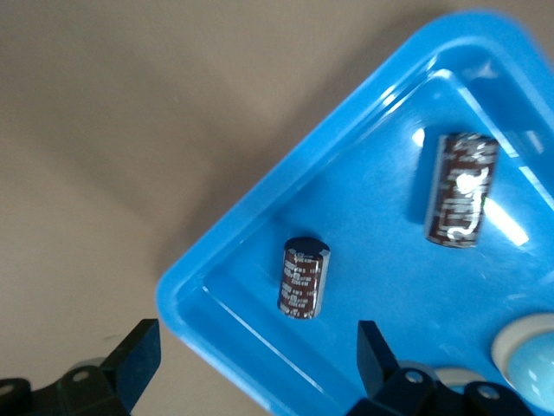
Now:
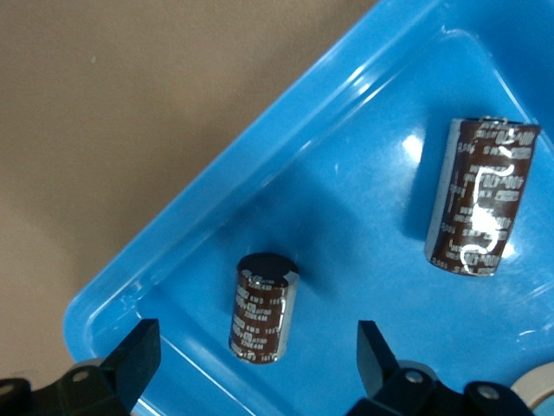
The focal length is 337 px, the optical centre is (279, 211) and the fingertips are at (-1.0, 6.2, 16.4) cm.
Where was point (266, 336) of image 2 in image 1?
[307, 297]
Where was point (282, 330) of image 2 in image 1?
[318, 293]
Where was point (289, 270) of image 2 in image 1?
[323, 249]
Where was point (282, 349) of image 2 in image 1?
[318, 308]
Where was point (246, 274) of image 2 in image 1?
[292, 251]
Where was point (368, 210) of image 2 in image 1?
[380, 202]
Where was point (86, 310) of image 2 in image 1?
[171, 286]
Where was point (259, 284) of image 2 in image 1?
[302, 258]
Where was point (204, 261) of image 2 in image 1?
[257, 245]
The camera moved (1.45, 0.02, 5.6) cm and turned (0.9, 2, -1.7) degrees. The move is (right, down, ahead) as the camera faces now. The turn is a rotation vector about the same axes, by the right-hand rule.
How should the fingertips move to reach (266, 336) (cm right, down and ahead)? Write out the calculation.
Match in image 1: (307, 297)
Lens distortion: small
Without the rotation = (307, 297) rotated by (-0.9, -2, 1.7) degrees = (293, 303)
Parallax in y = 303 − 336 = -33 px
Pixels from centre = 303 − 211 = 92 px
Depth = (focal length × move down − pixels from centre × move ahead) ÷ parallax = (337 × 0.02 − 92 × 5.6) ÷ (-33) = (6.74 − 515.2) ÷ (-33) = -508.46 ÷ (-33) = 15.4 cm
Right of the camera = (x − centre x) × depth ÷ focal length = (266 − 279) × 15.4 ÷ 337 = -0.6 cm
Down from the camera = (y − centre y) × depth ÷ focal length = (336 − 211) × 15.4 ÷ 337 = 5.7 cm
Offset = (right, down, depth) − fingertips = (-0.6, 5.7, 15.4) − (-1.0, 6.2, 16.4) = (0.4, -0.5, -1.0) cm
Between the fingers? yes
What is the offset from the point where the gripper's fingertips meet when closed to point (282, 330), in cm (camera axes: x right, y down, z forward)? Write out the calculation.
Match in image 1: (318, 293)
Lens distortion: small
Without the rotation = (318, 293) rotated by (-0.9, -2, 1.7) degrees = (304, 299)
Parallax in y = 299 − 330 = -31 px
Pixels from centre = 299 − 211 = 88 px
Depth = (focal length × move down − pixels from centre × move ahead) ÷ parallax = (337 × 0.02 − 88 × 5.6) ÷ (-31) = (6.74 − 492.8) ÷ (-31) = -486.06 ÷ (-31) = 15.7 cm
Right of the camera = (x − centre x) × depth ÷ focal length = (282 − 279) × 15.7 ÷ 337 = 0.1 cm
Down from the camera = (y − centre y) × depth ÷ focal length = (330 − 211) × 15.7 ÷ 337 = 5.5 cm
Offset = (right, down, depth) − fingertips = (0.1, 5.5, 15.7) − (-1.0, 6.2, 16.4) = (1.1, -0.7, -0.7) cm
Between the fingers? yes
